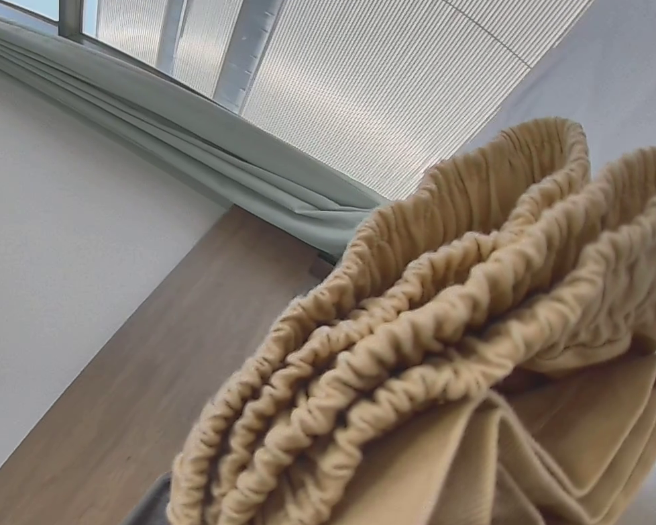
point (237, 225) camera distance - 1288 mm
point (88, 211) camera distance - 1048 mm
point (314, 260) camera distance - 1363 mm
point (108, 429) camera distance - 709 mm
point (120, 195) camera distance - 1147 mm
point (67, 26) camera distance - 1108 mm
point-to-point distance point (209, 37)–point (120, 195) - 670 mm
